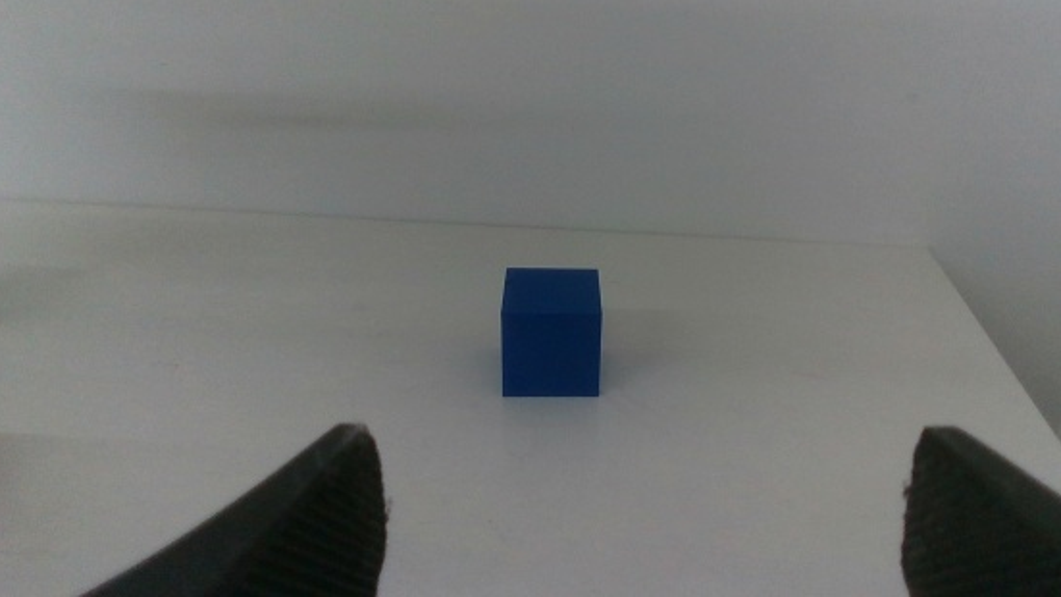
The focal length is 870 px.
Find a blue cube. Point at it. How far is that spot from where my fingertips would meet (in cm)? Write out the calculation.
Where the fingertips would meet: pixel (645, 489), depth ≈ 11.9 cm
Blue cube: pixel (549, 332), depth ≈ 43.5 cm
Forward = object depth - fingertip depth = 43.5 - 11.9 = 31.6 cm
Right of the fingertips ≈ -2.8 cm
Down from the fingertips ≈ 0.7 cm
Total distance = sqrt(forward^2 + right^2 + down^2) = sqrt(31.6^2 + (-2.8)^2 + 0.7^2) = 31.7 cm
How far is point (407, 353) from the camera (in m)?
0.493
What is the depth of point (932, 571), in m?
0.110
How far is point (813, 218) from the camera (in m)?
0.654
